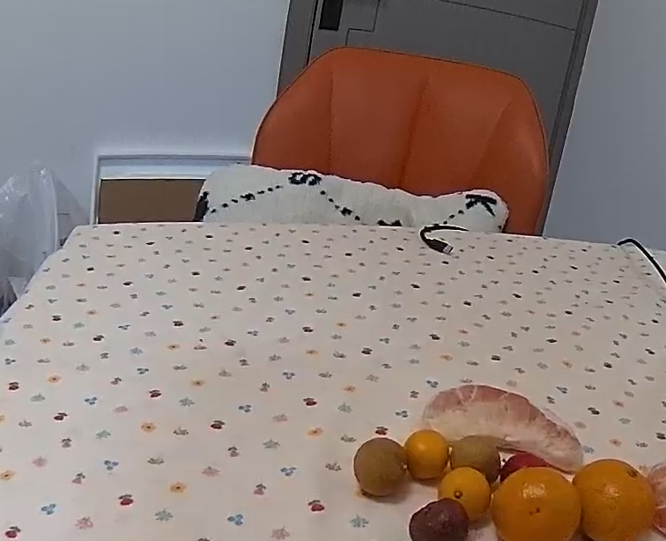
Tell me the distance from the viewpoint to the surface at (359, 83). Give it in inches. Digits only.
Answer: 42.1
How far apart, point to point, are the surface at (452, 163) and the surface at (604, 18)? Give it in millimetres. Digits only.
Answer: 1063
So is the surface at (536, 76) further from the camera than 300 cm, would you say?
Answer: no
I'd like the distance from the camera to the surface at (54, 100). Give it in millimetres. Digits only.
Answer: 1635
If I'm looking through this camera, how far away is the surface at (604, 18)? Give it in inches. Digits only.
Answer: 67.8
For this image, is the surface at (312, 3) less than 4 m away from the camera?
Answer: yes
